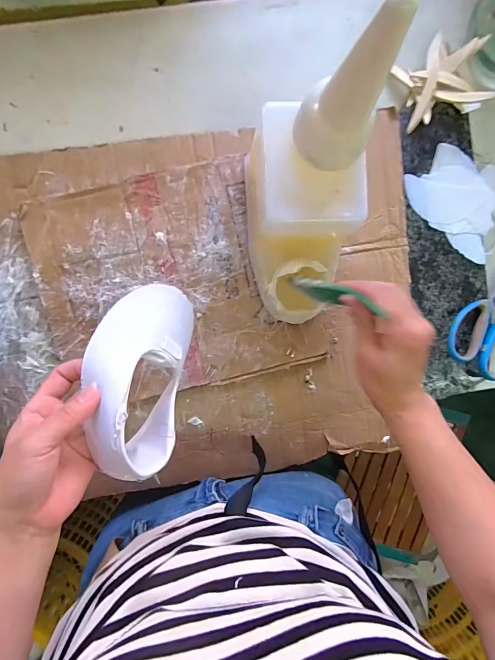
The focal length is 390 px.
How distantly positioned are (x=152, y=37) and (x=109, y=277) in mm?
301

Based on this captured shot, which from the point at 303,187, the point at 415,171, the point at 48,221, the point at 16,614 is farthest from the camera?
the point at 415,171

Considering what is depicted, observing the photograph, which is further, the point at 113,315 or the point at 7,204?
the point at 7,204

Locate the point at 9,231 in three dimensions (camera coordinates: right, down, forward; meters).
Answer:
(-0.286, -0.116, 0.479)

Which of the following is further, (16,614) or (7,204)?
(7,204)

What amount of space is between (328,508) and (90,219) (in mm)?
444

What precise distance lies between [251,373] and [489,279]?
34.8 cm

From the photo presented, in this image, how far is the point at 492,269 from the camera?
543mm

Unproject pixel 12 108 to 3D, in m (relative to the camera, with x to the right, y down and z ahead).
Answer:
(-0.290, -0.269, 0.507)

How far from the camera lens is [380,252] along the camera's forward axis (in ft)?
1.696

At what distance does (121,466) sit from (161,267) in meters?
0.262

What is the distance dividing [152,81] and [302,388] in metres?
0.433

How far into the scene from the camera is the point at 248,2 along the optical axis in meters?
0.521

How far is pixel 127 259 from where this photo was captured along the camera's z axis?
483 millimetres

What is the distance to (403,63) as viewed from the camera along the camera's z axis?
0.529 meters

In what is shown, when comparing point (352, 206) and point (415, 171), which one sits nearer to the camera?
point (352, 206)

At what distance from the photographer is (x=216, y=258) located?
49.3 cm

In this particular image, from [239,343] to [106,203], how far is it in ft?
0.763

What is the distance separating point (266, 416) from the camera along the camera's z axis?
509mm

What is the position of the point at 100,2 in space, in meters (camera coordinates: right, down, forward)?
(-0.189, -0.417, 0.543)

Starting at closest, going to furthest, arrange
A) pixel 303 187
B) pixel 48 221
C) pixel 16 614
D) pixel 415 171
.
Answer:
1. pixel 16 614
2. pixel 303 187
3. pixel 48 221
4. pixel 415 171

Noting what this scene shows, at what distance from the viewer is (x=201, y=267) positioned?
1.614 ft

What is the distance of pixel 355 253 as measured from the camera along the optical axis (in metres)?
0.514
